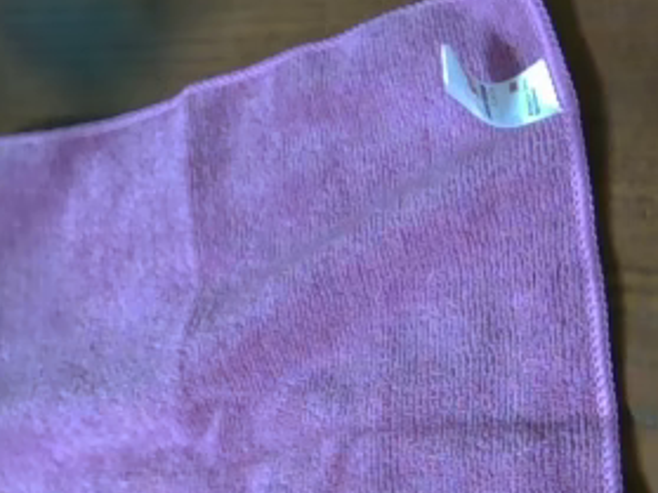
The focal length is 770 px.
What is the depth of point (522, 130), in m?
0.219
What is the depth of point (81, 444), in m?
0.295
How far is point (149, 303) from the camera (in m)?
0.287
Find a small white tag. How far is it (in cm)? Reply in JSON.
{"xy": [512, 102], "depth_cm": 22.3}
